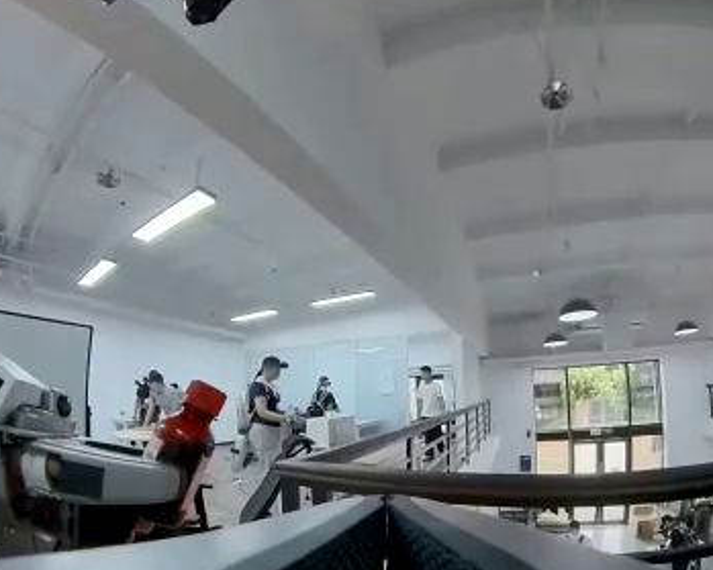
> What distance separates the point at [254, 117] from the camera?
Approx. 104.9cm
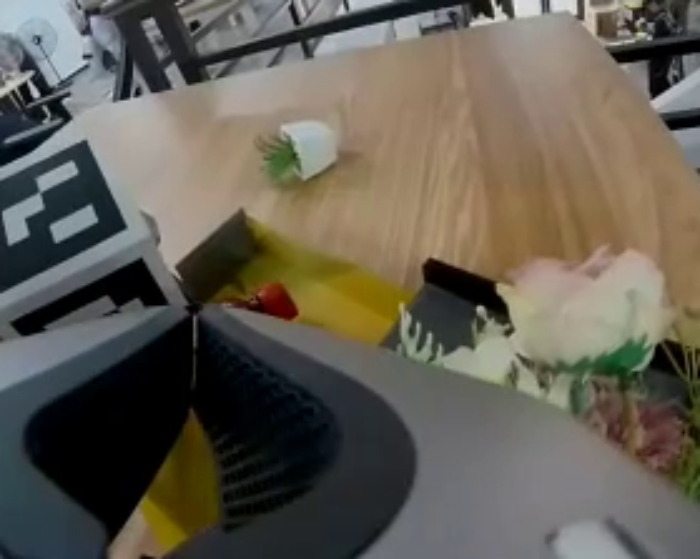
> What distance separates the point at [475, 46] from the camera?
Approx. 51.6cm
